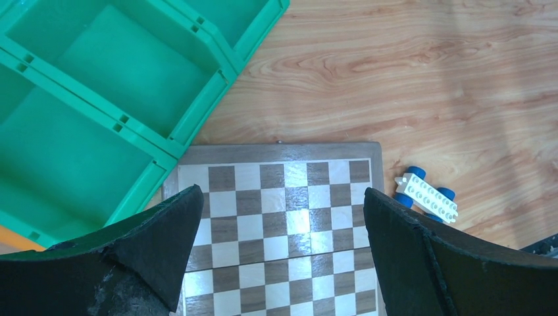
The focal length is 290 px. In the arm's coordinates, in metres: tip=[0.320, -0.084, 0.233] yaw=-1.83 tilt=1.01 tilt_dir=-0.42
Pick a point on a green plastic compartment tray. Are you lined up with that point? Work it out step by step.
Green plastic compartment tray: at (84, 171)
Going straight down, the gripper lands at: (238, 189)
Offset right in the image ≈ -0.171 m
Offset up in the image ≈ 0.018 m
Image right, in the arm's axes = (cos(yaw), sin(yaw)) = (cos(-1.83), sin(-1.83)) = (-0.256, -0.967)
Image up, in the arm's axes = (-sin(yaw), cos(yaw)) = (0.967, -0.256)
Move = offset right * image right + offset up * image up = -0.171 * (-0.256, -0.967) + 0.018 * (0.967, -0.256) = (0.061, 0.161) m
Target = tip + move = (0.320, -0.084) + (0.061, 0.161) = (0.381, 0.077) m
Distance to move = sqrt(0.061^2 + 0.161^2) = 0.172 m
Lined up (within 0.02 m)? 0.172 >= 0.02, so no
